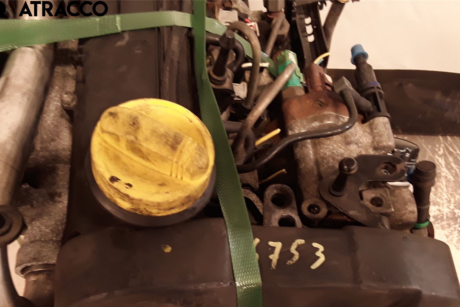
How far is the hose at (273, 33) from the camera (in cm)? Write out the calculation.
Edges: (282, 11), (265, 53)
Real size ≈ 4.3 cm
Size in pixels = √((282 − 265)² + (53 − 11)²) = 45 px
Focal length ≈ 450 px
Distance = focal length × real size / size in pixels = 450 × 4.3 / 45 = 43.0 cm
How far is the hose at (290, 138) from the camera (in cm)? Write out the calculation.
Edges: (238, 172), (350, 93)
Real size ≈ 10.1 cm
Size in pixels = √((350 − 238)² + (172 − 93)²) = 137 px
Distance = focal length × real size / size in pixels = 450 × 10.1 / 137 = 33.2 cm
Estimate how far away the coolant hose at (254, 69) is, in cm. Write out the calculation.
Edges: (233, 22), (251, 107)
Real size ≈ 7.4 cm
Size in pixels = √((251 − 233)² + (107 − 22)²) = 87 px
Distance = focal length × real size / size in pixels = 450 × 7.4 / 87 = 38.3 cm
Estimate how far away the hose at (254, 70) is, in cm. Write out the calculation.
Edges: (232, 22), (251, 107)
Real size ≈ 7.4 cm
Size in pixels = √((251 − 232)² + (107 − 22)²) = 87 px
Distance = focal length × real size / size in pixels = 450 × 7.4 / 87 = 38.3 cm
